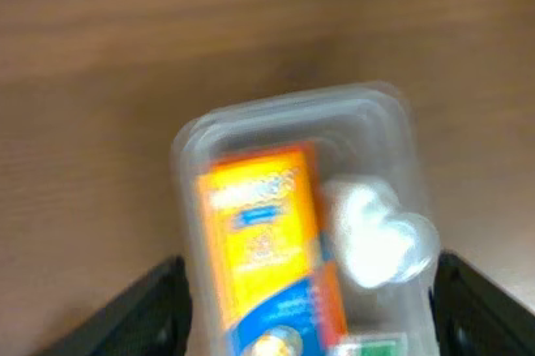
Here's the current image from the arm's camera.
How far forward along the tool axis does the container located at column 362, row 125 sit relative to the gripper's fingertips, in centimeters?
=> 25.6 cm
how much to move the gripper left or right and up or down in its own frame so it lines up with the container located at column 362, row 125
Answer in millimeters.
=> right 40 mm; down 88 mm
